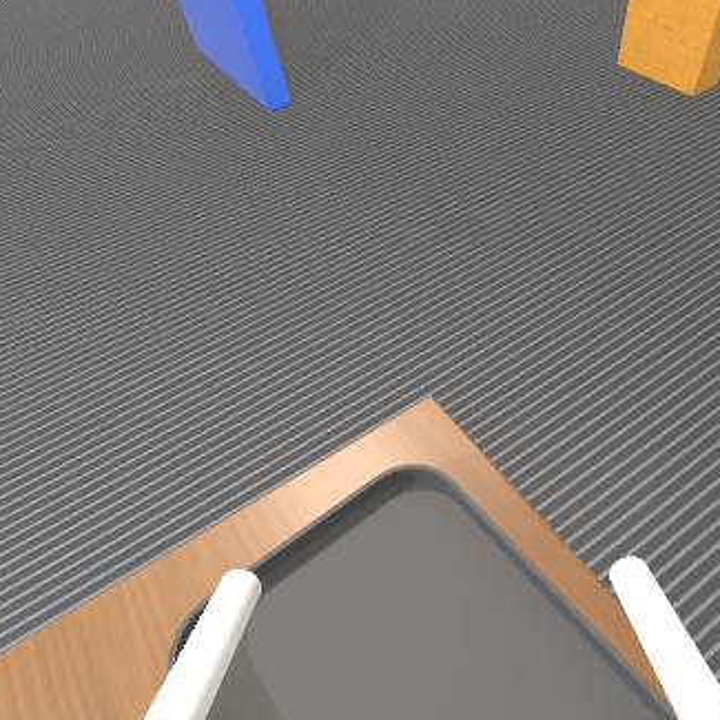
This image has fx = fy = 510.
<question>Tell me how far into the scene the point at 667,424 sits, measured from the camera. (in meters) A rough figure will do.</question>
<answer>Approximately 0.89 m.</answer>
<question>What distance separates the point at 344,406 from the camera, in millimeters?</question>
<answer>It's roughly 1090 mm from the lens.</answer>
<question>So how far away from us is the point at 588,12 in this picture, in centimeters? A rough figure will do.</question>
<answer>The depth is 225 cm.</answer>
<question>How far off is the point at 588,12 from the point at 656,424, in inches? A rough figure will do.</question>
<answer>My estimate is 82 in.</answer>
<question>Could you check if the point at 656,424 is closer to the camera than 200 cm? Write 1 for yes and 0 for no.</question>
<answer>1</answer>
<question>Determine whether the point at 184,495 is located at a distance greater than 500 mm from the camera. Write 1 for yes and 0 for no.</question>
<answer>1</answer>
